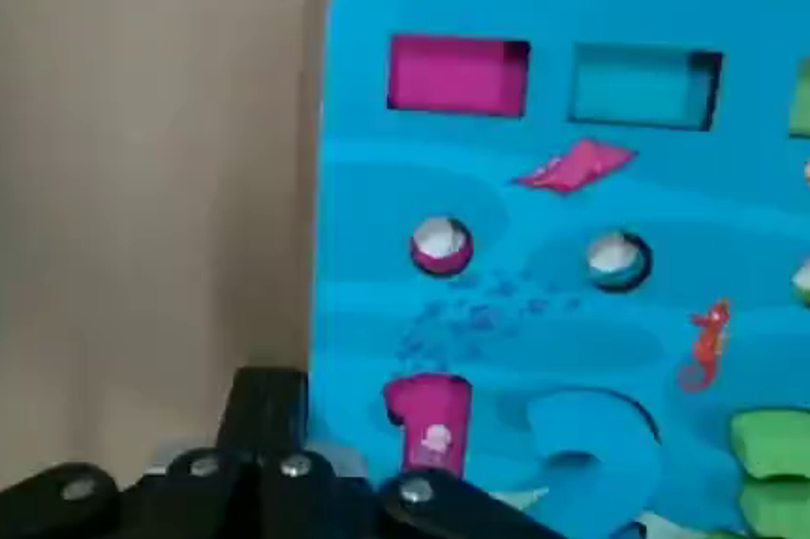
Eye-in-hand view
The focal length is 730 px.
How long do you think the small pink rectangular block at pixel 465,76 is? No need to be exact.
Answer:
Measured along its longest side, the small pink rectangular block at pixel 465,76 is about 0.02 m.
